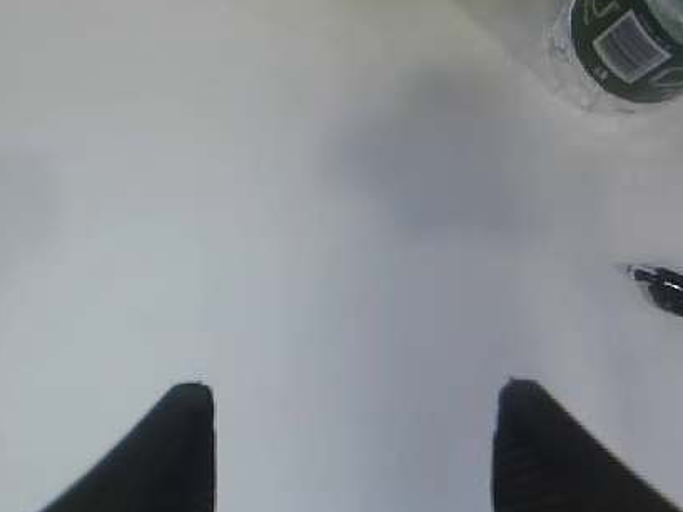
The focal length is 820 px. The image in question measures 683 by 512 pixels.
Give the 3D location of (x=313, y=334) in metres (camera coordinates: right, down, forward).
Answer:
(-0.011, 0.031, 0.324)

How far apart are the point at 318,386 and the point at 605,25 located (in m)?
0.17

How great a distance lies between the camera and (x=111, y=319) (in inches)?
12.41

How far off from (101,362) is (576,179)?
8.09 inches

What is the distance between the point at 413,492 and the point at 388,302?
0.07 metres

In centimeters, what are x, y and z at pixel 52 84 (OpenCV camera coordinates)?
(-11.4, -6.8, 32.4)

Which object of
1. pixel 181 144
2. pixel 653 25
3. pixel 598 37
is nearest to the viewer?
pixel 653 25

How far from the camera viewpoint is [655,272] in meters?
0.34

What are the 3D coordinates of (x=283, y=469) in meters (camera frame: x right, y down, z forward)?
(-0.022, 0.081, 0.316)

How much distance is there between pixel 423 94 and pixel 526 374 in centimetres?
12.2

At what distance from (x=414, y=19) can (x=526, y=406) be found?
26.5 cm

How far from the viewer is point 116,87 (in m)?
0.33

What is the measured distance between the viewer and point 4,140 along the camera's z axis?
1.045 ft

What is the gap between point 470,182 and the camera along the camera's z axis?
13.35 inches

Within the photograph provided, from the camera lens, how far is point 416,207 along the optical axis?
1.099ft

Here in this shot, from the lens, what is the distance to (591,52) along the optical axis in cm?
31.2

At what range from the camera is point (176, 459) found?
0.317 ft

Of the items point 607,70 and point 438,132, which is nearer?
point 607,70

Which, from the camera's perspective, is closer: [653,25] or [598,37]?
[653,25]

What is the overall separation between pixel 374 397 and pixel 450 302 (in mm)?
48

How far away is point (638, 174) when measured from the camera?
348 mm

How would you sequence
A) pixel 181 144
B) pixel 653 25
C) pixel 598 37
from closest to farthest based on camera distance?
pixel 653 25
pixel 598 37
pixel 181 144

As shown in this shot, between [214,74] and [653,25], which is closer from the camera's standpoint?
[653,25]
